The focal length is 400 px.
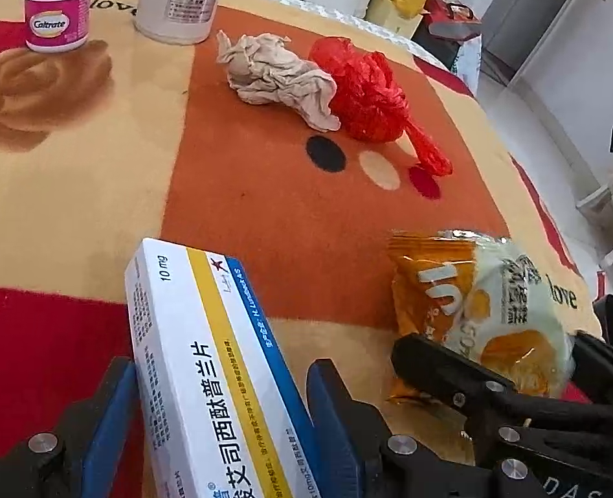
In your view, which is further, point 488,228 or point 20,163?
point 488,228

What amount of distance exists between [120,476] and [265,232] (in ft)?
0.423

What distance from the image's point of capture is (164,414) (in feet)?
0.304

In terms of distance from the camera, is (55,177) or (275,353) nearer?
(275,353)

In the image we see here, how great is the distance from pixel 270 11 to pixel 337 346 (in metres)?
0.366

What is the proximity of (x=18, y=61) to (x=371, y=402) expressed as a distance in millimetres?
302

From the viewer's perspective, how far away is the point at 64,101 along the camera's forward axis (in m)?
0.195

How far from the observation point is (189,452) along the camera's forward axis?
83 millimetres

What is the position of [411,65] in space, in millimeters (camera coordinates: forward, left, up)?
(442, -137, 221)

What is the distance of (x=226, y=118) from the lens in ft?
0.776

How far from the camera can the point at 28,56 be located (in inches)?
8.23

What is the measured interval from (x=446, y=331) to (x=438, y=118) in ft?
0.896

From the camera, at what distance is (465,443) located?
17.5 centimetres

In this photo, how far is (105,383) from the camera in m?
0.091

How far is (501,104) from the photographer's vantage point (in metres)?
2.438

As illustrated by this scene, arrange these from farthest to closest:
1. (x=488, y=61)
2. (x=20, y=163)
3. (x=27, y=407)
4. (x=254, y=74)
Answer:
(x=488, y=61) > (x=254, y=74) > (x=20, y=163) > (x=27, y=407)

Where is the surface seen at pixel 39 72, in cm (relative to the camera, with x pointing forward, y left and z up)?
(20.2, 16.8, 12.2)

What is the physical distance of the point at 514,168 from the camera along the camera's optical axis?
40.1 cm

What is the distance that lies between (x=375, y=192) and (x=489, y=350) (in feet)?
0.405

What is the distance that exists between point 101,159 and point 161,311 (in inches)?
4.56

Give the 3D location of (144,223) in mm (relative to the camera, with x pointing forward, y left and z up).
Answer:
(170, 73, 12)

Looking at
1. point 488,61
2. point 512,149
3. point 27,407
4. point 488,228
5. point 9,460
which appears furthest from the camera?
point 488,61

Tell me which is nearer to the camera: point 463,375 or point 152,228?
point 463,375
